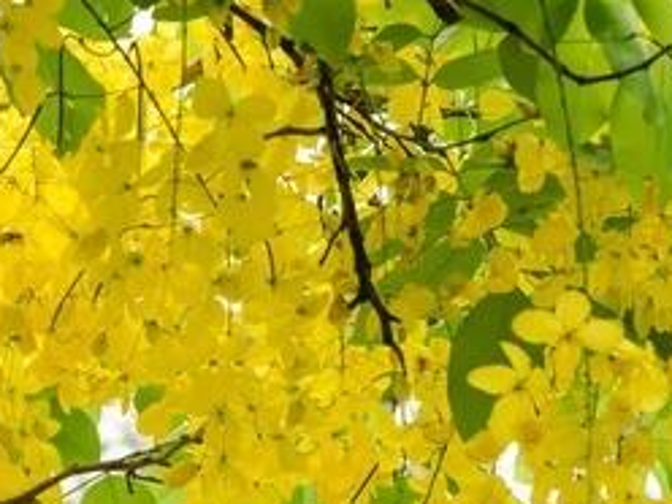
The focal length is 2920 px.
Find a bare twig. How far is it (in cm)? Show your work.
Location: (353, 215)
Edge pixels: (318, 60), (402, 369)
Size in pixels = √((402 − 318)² + (369 − 60)²) = 320 px
Physical size ≈ 18.7 cm
Distance from the camera = focal length × physical size / size in pixels = 2920 × 18.7 / 320 = 170.6 cm
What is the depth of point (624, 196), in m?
1.648
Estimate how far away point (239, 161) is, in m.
1.581
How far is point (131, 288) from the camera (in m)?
1.605
